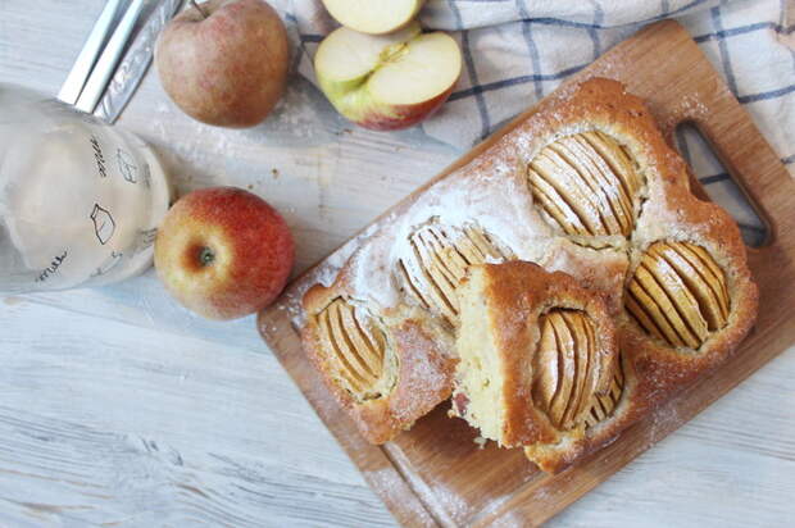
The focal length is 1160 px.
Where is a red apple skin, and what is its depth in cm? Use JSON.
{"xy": [231, 249], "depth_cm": 59.4}
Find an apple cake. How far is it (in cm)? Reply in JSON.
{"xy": [554, 224], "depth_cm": 59.0}
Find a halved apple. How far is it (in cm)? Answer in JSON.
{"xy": [387, 74], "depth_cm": 60.5}
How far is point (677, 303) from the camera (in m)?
0.58
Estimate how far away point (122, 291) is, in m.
0.66
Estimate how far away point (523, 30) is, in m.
0.63
